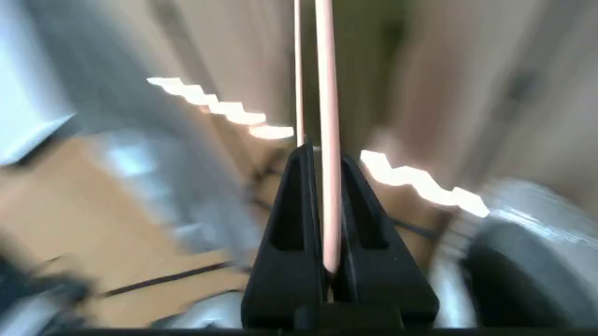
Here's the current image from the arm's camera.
Prompt: Looking at this photo, what's the depth of point (40, 175)?
Response: 1.70 m.

Prompt: I'm trying to figure out if point (67, 161) or point (416, 209) is closer to the camera. Which?
Response: Point (416, 209).

Prompt: Has point (44, 163) got more than 1 m of space between it and the camera?
Response: Yes.

Prompt: Depth reading at point (254, 182)?
Response: 1.26 m.

